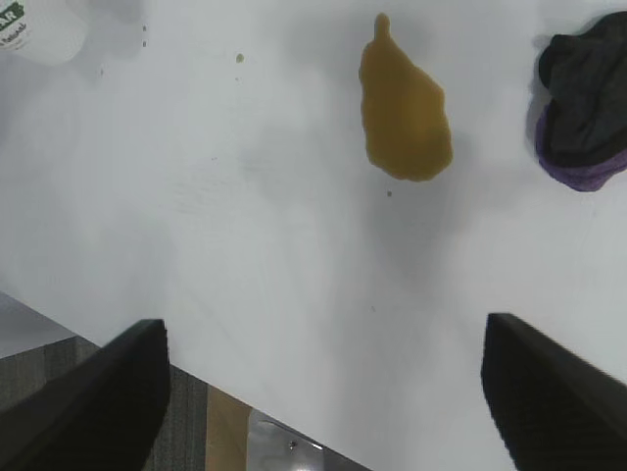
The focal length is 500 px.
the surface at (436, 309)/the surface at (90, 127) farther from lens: surface at (90, 127)
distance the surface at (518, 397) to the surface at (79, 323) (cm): 56
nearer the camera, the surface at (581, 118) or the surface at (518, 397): surface at (518, 397)
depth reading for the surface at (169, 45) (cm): 46
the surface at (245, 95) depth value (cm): 41
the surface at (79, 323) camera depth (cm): 56
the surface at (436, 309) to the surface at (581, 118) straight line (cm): 15
